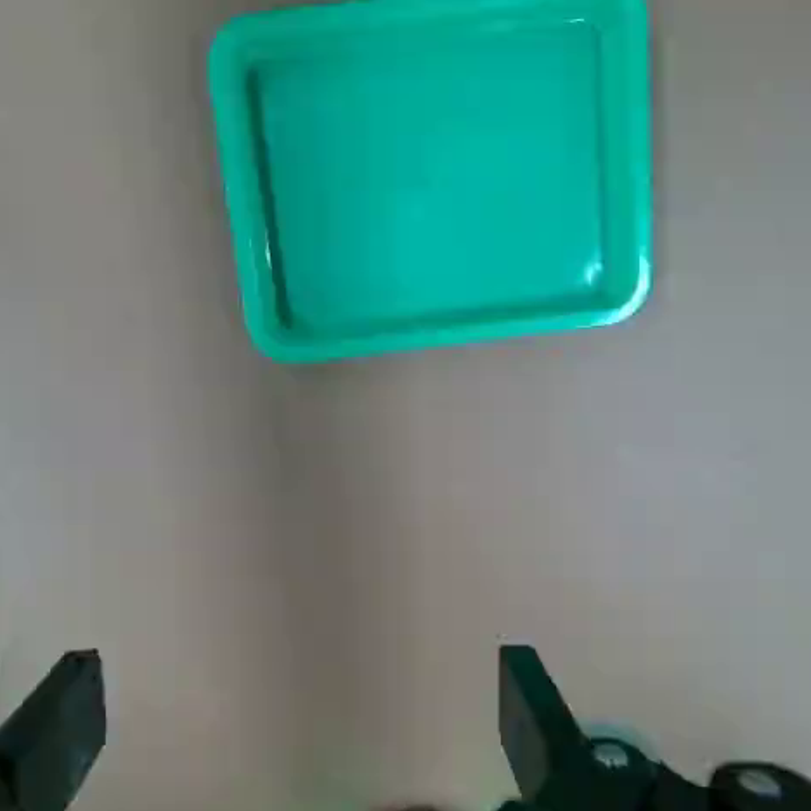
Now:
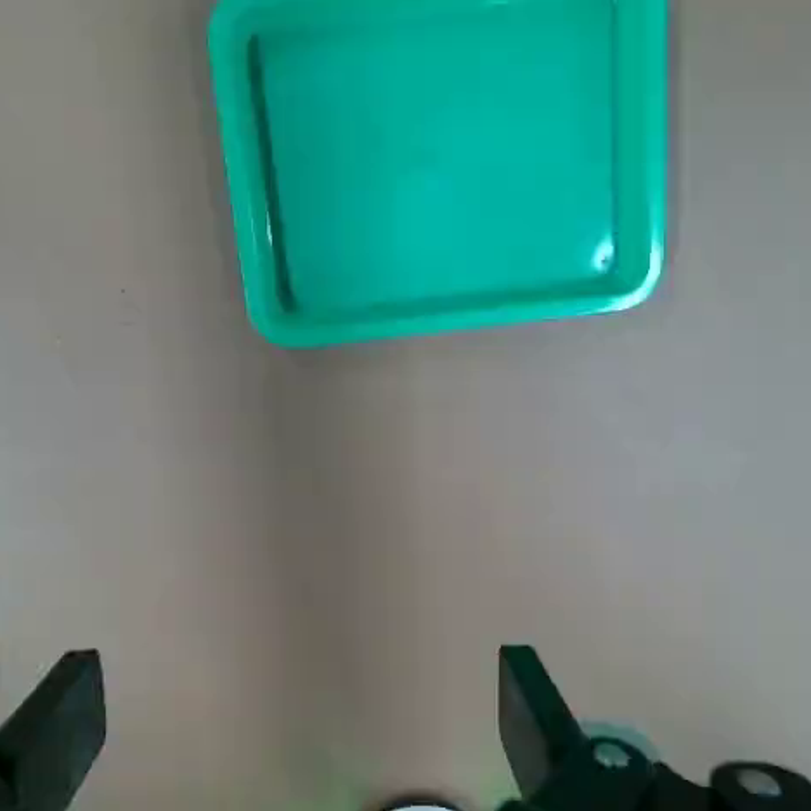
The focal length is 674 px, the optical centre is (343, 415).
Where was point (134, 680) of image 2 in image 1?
[137, 692]
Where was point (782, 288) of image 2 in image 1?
[769, 301]
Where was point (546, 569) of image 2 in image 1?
[543, 579]
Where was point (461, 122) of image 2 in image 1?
[454, 143]
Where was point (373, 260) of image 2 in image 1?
[369, 277]
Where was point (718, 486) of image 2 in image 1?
[711, 495]
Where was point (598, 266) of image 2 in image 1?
[589, 280]
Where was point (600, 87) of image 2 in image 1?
[587, 109]
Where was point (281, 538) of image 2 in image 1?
[282, 549]
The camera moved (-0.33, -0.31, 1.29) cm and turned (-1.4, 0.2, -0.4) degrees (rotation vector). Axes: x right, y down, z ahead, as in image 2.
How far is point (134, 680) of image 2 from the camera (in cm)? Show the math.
Same point in image 1: (137, 692)
Lens distortion: small
Without the rotation = (137, 692) rotated by (1.4, -0.2, 0.4) degrees = (135, 672)
Shift in y = 672 − 680 = -8 px, too small to triangulate
Estimated depth ≈ 64.1 cm
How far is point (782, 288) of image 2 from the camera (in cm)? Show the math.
Same point in image 1: (769, 301)
Lens distortion: small
Without the rotation = (769, 301) rotated by (1.4, -0.2, 0.4) degrees = (768, 287)
Shift in x = 768 − 782 = -14 px
Pixels from centre = 768 − 343 = 425 px
Depth = (focal length × move right − pixels from centre × move ahead) ÷ shift = (674 × (-0.33) − 425 × 1.29) ÷ (-14) = (-222.42 − 548.25) ÷ (-14) = -770.67 ÷ (-14) = 55.0 cm
